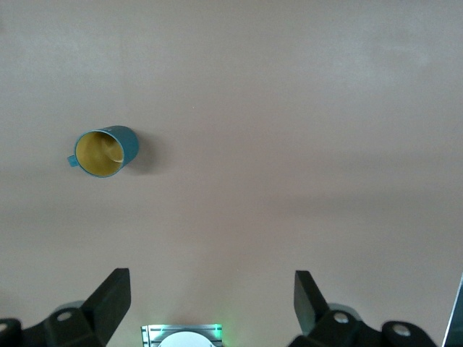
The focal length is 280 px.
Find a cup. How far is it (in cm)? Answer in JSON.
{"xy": [105, 150], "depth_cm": 55.2}
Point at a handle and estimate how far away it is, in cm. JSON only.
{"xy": [73, 162], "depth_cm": 47.9}
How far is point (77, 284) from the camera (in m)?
0.65
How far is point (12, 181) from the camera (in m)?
0.57
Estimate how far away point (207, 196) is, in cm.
59.3
